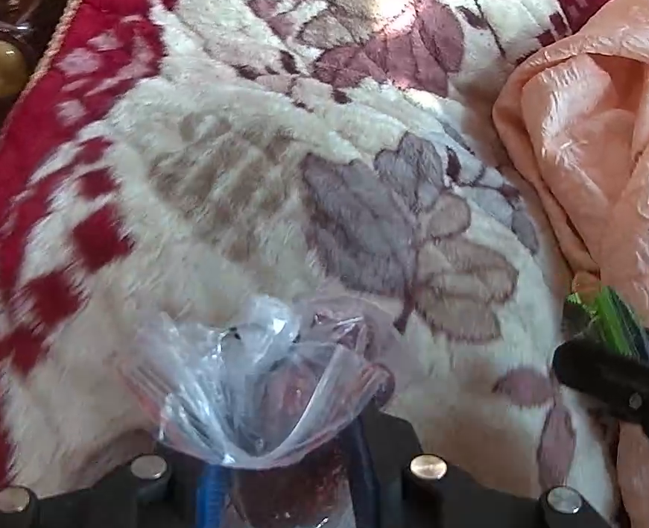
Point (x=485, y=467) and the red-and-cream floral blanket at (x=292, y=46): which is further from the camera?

the red-and-cream floral blanket at (x=292, y=46)

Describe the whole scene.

A soft cream blanket with a red border and leafy patterns in grey, brown and mauve fills most of the view. Black gripper parts with silver-coloured round fasteners run along the bottom, where a crinkled clear plastic bag is held. On the right are a shiny peach-coloured fabric and part of a bright green item.

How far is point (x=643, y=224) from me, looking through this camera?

22.1 centimetres

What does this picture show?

A black gripper holds a clear plastic bag with something dark reddish-brown inside, above a plush patterned blanket.

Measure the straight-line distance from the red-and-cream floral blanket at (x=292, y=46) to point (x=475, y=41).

14.2 centimetres

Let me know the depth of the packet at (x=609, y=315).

15.3 centimetres

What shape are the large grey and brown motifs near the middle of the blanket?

They are shaped like pointed leaves.

